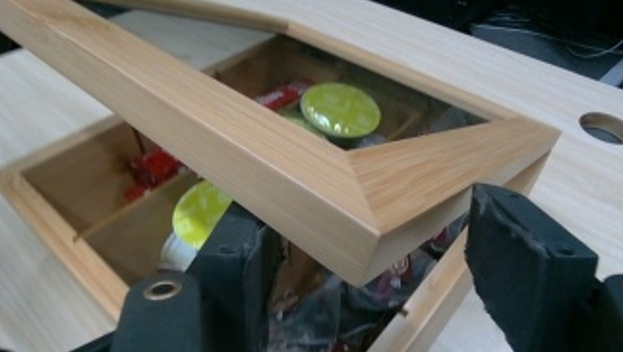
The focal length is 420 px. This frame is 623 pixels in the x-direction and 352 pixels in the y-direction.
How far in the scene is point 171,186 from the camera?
0.231 m

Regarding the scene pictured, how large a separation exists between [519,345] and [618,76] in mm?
1945

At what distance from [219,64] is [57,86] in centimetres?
26.0

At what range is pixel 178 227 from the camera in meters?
0.199

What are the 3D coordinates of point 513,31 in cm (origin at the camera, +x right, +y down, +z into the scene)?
(93.9, -66.9, 190.3)

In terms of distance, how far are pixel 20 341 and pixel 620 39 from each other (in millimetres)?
2223

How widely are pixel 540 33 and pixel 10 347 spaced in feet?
7.193

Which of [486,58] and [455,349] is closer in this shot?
[455,349]

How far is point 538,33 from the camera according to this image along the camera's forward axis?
1.892 m

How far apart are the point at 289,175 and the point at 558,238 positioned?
0.049 metres

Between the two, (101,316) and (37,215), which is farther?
(101,316)

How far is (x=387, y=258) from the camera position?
0.082 m

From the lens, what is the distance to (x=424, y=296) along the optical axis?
177mm

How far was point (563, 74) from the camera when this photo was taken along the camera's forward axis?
1.488 feet

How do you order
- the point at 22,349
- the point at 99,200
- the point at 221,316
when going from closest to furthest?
the point at 221,316 → the point at 22,349 → the point at 99,200

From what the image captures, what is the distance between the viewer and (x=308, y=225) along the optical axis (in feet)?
0.268

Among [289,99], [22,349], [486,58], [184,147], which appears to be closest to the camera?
[184,147]

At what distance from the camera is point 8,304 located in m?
0.264

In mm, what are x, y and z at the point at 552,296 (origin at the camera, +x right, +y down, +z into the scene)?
(39, 20, 66)

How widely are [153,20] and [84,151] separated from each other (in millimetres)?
91

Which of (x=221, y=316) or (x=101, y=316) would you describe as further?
(x=101, y=316)

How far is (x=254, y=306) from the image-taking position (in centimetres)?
7.6

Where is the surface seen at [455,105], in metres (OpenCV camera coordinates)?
(0.097, -0.047, 0.276)
